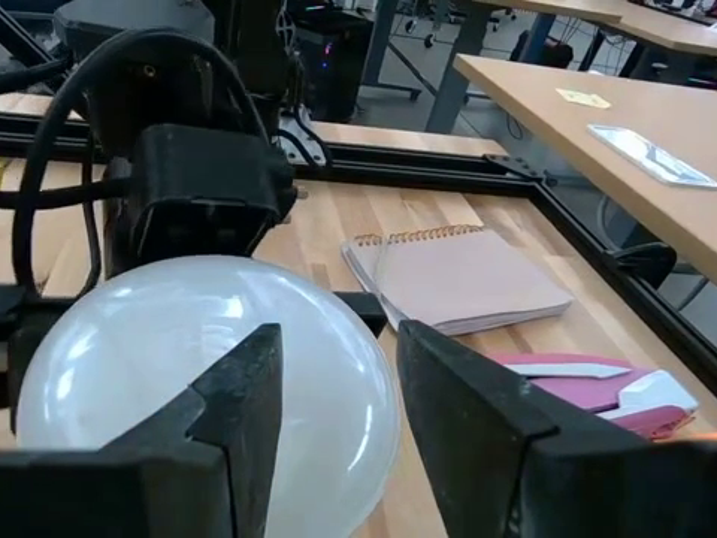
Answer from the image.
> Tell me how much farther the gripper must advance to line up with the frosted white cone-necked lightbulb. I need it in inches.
0.6 in
